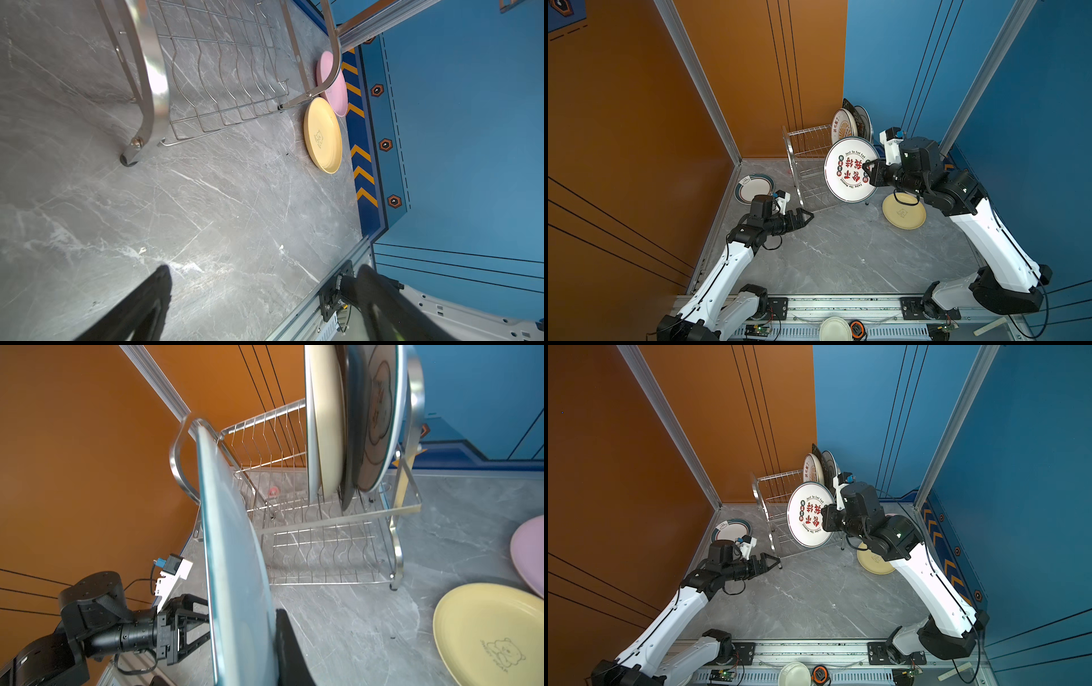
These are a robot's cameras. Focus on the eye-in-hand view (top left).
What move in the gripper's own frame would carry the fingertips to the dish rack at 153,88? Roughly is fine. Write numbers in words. left: sixty-two millimetres / up: seventy-six millimetres / forward: fifty-five millimetres
